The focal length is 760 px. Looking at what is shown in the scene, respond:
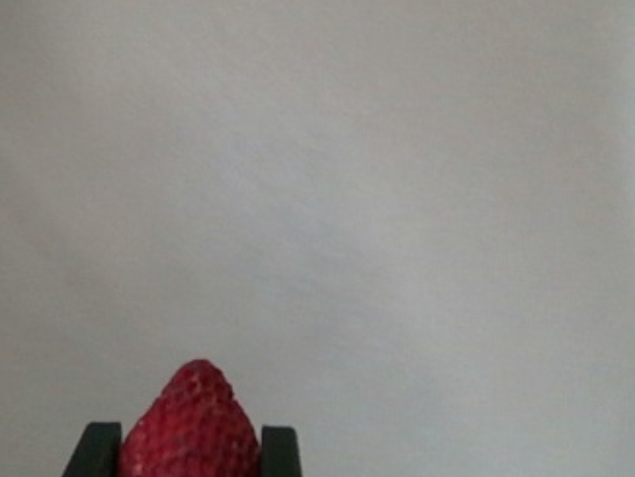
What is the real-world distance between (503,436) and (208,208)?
0.20 metres

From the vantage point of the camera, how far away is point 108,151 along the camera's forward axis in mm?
285

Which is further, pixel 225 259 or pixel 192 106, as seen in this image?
pixel 225 259

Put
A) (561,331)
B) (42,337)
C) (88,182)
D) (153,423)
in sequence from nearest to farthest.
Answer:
(153,423) → (88,182) → (42,337) → (561,331)

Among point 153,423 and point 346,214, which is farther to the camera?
point 346,214

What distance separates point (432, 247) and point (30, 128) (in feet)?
0.59

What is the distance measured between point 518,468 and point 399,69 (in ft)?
0.76

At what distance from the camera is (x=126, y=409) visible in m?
0.33

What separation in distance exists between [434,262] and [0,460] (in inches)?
8.37

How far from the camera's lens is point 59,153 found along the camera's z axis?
0.918 feet

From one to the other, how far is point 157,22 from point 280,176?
8.0 centimetres

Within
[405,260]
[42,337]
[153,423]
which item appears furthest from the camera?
[405,260]

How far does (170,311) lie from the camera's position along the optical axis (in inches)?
12.63

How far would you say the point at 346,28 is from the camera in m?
0.29

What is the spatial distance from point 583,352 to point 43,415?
0.863 ft

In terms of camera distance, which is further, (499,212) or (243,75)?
(499,212)

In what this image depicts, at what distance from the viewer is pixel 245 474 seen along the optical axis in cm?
14.4

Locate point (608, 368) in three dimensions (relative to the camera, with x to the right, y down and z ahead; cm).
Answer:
(14.7, 6.6, 40.6)

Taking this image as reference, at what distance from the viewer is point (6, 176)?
277 mm

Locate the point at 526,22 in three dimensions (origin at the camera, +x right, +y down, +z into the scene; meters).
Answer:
(0.084, -0.088, 0.315)

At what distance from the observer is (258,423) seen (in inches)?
14.08

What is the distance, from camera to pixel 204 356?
0.33 m

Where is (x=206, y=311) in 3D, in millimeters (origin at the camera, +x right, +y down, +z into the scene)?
(-48, 32, 326)
